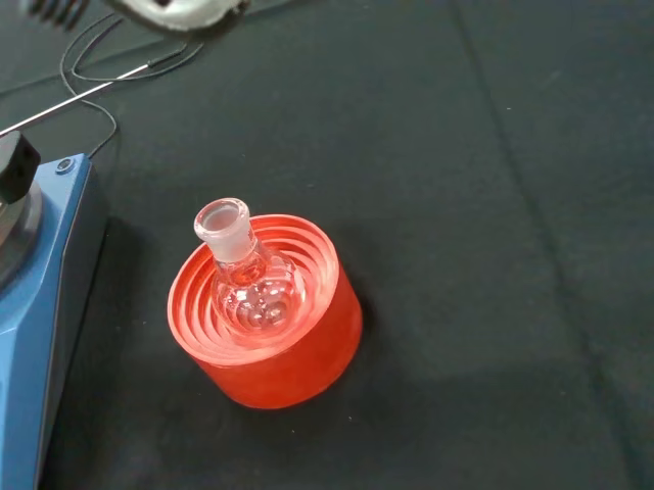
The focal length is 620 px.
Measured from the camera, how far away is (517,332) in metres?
0.319

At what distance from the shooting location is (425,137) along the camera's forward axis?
1.406 feet

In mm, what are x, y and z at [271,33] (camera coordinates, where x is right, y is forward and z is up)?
(-53, 571, 194)

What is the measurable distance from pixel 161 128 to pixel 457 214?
27.4cm

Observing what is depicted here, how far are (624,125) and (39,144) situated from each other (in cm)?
47.3

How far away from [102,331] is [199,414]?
101mm

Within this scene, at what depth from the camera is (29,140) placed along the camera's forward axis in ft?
1.872

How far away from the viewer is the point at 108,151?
0.524 metres

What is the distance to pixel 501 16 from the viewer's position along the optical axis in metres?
0.490

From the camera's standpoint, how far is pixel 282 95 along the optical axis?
50.6cm

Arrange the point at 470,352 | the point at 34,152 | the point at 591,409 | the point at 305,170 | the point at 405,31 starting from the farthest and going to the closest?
the point at 405,31 > the point at 305,170 > the point at 34,152 > the point at 470,352 > the point at 591,409

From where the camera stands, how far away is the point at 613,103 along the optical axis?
401 millimetres

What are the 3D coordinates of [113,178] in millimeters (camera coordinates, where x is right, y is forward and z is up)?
(-172, 499, 54)

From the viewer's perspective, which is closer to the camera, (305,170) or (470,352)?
(470,352)

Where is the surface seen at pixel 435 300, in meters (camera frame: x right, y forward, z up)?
(0.058, 0.344, -0.030)

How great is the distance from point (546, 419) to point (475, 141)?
0.638ft

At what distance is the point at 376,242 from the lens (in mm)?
382

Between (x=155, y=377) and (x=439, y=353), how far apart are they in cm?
16.4

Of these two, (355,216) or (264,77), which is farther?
(264,77)

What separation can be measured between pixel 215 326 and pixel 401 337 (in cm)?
10.0

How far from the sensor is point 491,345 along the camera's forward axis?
1.044 ft

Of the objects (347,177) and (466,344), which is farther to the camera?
(347,177)

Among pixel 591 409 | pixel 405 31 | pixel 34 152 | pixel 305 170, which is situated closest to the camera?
pixel 591 409
